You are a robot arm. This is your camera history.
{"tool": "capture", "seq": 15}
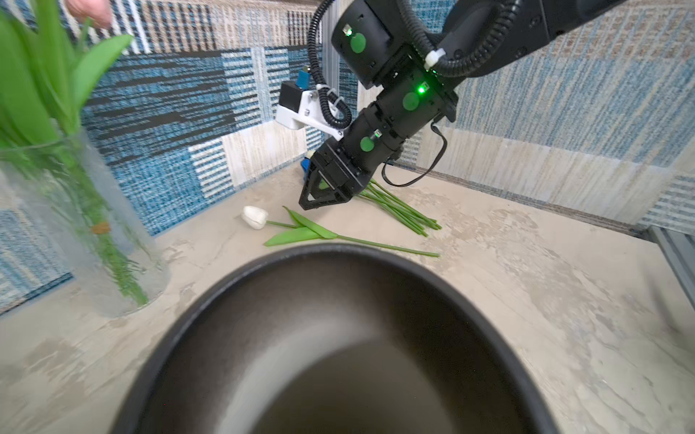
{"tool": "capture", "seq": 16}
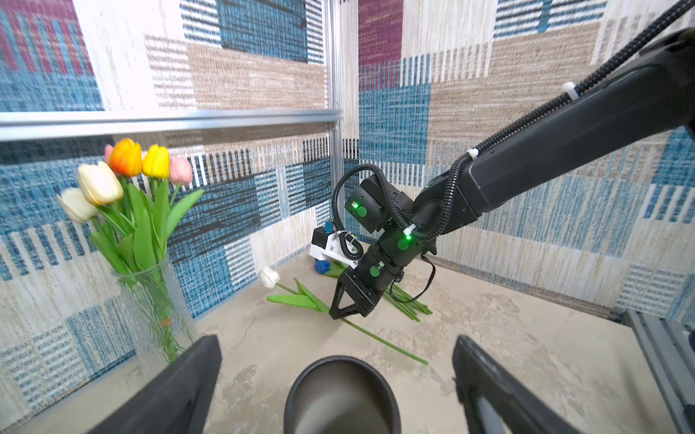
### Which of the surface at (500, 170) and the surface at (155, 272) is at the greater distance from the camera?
surface at (155, 272)

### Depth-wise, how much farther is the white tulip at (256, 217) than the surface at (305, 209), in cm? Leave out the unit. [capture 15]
7.2

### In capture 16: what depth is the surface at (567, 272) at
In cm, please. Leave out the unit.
54.4

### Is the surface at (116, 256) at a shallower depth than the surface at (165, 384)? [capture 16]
no

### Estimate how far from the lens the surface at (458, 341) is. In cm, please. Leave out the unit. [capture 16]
9.6

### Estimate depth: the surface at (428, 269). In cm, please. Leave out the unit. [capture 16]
65.2

